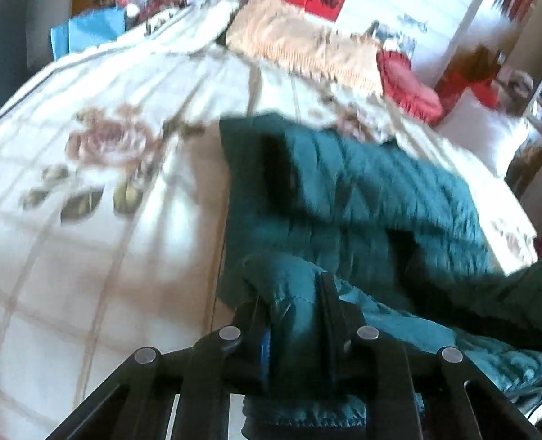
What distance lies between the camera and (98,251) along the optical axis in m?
0.258

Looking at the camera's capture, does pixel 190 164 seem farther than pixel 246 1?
No

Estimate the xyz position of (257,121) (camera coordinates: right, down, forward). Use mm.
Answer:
(-21, -142, 384)

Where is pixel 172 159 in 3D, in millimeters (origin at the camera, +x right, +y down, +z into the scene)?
(-142, -86, 374)

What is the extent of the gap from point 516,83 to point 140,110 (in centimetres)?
145.3

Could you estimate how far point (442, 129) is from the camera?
0.984m

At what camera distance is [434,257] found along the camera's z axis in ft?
1.127

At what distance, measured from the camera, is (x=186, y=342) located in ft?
0.748

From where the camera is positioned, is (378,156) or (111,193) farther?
(378,156)

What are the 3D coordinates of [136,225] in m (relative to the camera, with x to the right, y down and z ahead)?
(-0.154, 0.007, 0.291)

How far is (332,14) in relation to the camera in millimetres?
1034

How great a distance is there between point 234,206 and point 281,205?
0.176ft

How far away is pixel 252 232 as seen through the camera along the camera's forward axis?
0.293 meters

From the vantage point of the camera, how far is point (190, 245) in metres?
0.297

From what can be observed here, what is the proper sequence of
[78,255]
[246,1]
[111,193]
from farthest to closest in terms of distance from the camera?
[246,1]
[111,193]
[78,255]

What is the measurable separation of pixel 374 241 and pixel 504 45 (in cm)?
161.2

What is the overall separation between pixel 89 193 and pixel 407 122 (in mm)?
866

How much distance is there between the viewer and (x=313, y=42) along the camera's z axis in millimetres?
922

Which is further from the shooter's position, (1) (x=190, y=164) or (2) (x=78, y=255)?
(1) (x=190, y=164)

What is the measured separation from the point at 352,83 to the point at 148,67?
755mm

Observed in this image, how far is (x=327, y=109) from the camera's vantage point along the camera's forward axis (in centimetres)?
62.8

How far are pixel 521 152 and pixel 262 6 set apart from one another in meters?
1.399

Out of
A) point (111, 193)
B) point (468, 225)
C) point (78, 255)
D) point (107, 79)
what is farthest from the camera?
point (107, 79)
